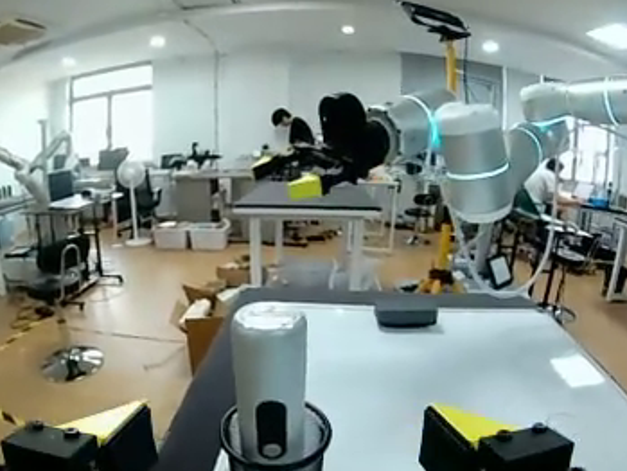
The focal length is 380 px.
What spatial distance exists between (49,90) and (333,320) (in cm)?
655.2

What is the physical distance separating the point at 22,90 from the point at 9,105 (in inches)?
14.16

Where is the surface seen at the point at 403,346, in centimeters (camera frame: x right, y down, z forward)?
(14.6, 17.5, 58.1)

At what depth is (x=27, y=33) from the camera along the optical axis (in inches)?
112.78

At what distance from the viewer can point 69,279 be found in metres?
1.507

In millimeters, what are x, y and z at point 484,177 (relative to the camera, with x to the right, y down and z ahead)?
(245, -89, 506)

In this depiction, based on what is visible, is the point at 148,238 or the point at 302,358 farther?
the point at 148,238

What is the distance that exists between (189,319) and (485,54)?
500.7 cm

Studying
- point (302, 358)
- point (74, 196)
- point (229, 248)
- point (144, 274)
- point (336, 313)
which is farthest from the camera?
point (229, 248)

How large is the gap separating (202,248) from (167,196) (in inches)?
53.67

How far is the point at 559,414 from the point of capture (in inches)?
15.27

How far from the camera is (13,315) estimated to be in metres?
2.128

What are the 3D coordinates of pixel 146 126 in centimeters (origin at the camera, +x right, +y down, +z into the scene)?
(-252.8, -173.2, 529.2)

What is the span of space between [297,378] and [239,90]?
17.833 feet

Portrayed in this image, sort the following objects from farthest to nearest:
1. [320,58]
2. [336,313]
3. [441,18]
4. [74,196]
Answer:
[320,58] → [74,196] → [441,18] → [336,313]

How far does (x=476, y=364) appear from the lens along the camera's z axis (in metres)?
0.522

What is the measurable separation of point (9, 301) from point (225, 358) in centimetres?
299.6

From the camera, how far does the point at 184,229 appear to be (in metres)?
3.808

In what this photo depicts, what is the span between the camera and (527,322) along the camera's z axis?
26.12 inches

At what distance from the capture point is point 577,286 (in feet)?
10.066

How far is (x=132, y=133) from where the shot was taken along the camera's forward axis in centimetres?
531.9

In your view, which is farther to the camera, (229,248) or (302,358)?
(229,248)

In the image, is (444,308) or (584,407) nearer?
(584,407)
